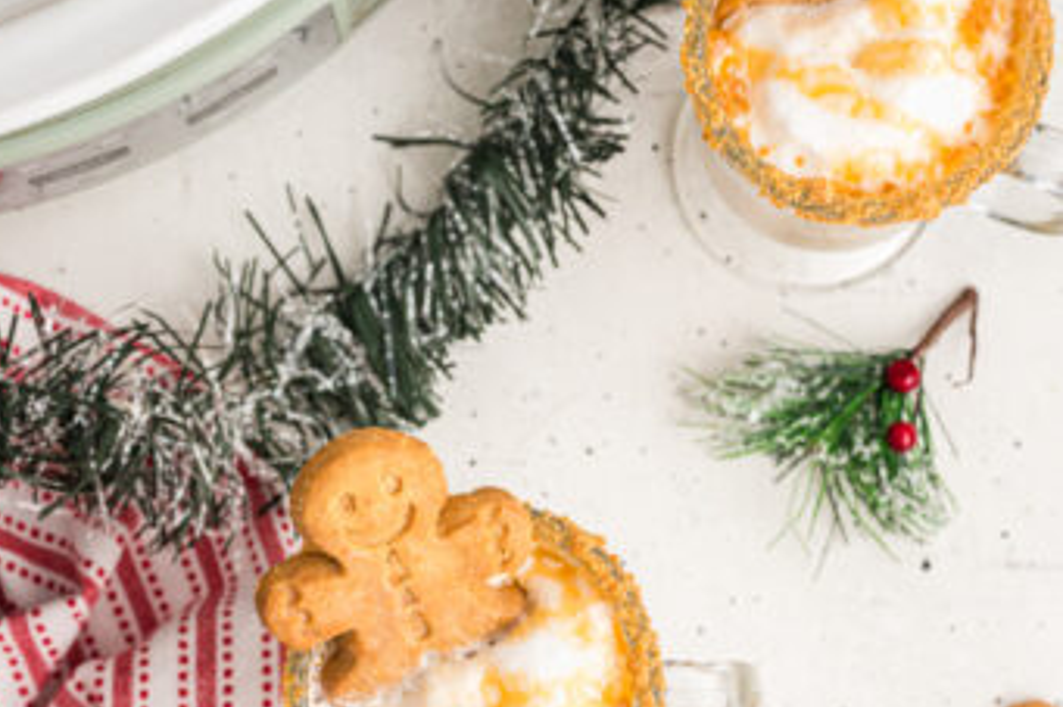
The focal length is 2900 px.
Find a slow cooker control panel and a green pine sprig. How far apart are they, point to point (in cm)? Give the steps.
Slow cooker control panel: at (129, 123), depth ≈ 61.3 cm
Green pine sprig: at (836, 434), depth ≈ 65.3 cm
Difference across the image ≈ 16.9 cm
Depth difference = 65.3 − 61.3 = 4.0 cm
Total distance = √(difference across the image² + depth difference²) = √(16.9² + 4.0²) = 17.4 cm
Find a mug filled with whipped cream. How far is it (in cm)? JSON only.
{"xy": [466, 668], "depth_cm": 59.4}
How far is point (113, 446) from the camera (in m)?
0.630
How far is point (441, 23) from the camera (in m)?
0.679
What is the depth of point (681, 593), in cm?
66.4
